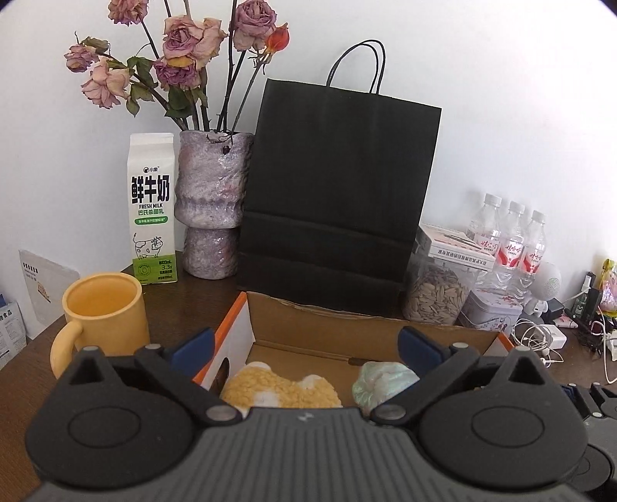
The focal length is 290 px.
What's the distance from my viewpoint to the spot at [420, 127]? Roughly is fine.
Answer: 339 mm
Nearer to camera: the spot at [362, 150], or the spot at [78, 173]?
Answer: the spot at [362, 150]
I'd like the distance from the camera to the spot at [226, 390]. Roughly is fine.
Answer: 208 mm
